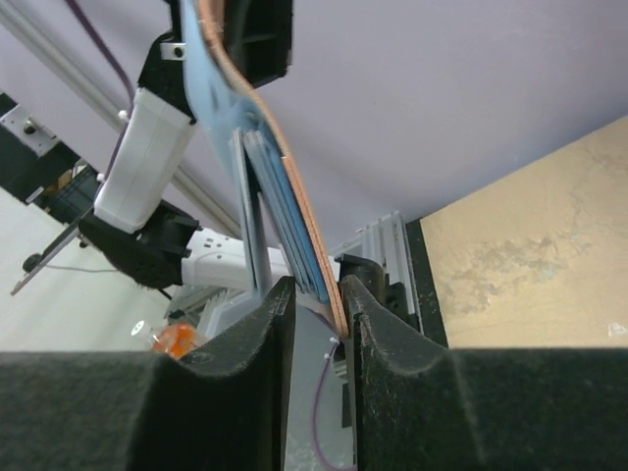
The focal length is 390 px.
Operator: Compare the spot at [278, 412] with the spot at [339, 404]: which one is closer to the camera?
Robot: the spot at [278, 412]
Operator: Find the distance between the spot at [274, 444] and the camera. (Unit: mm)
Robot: 92 mm
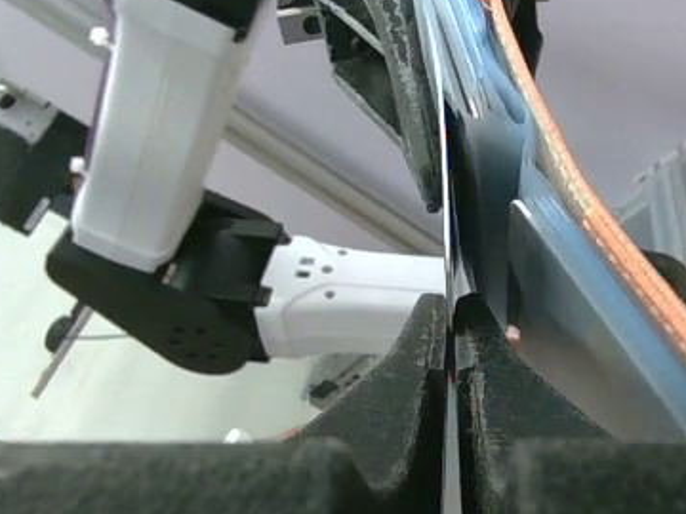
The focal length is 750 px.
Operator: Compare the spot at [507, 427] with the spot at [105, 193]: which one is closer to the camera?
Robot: the spot at [507, 427]
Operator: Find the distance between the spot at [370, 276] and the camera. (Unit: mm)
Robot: 450 mm
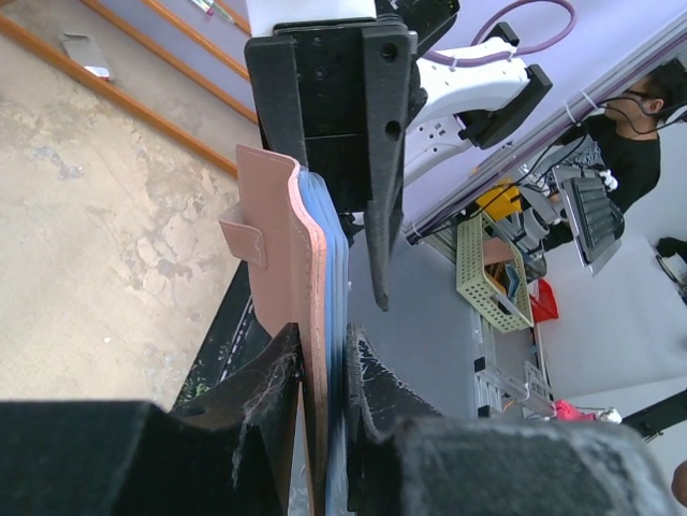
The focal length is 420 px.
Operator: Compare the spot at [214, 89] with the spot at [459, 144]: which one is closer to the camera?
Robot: the spot at [459, 144]
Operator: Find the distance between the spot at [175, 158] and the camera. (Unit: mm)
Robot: 656 mm
